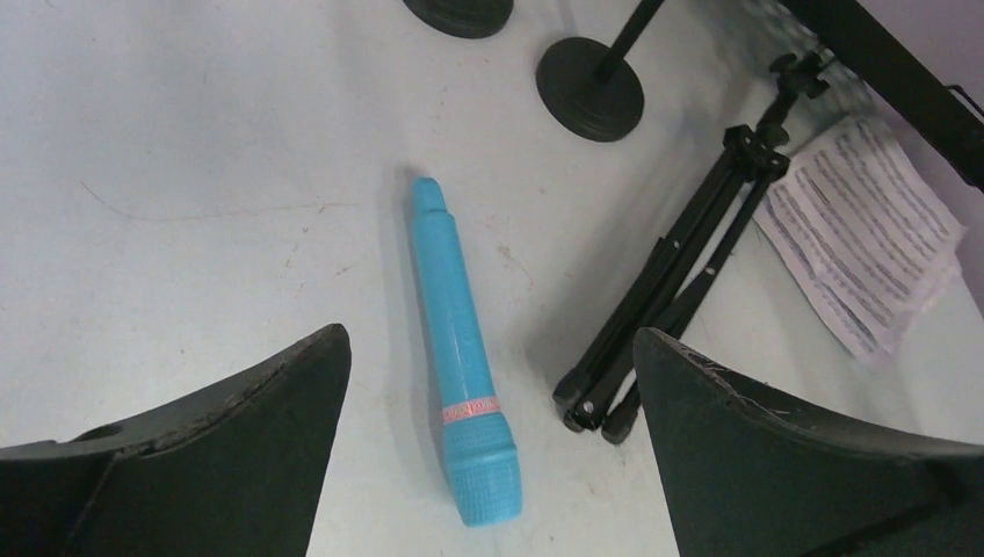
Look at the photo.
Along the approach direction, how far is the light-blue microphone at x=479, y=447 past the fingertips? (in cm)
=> 2.8 centimetres
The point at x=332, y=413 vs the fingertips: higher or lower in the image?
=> lower
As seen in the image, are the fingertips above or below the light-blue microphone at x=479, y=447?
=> above
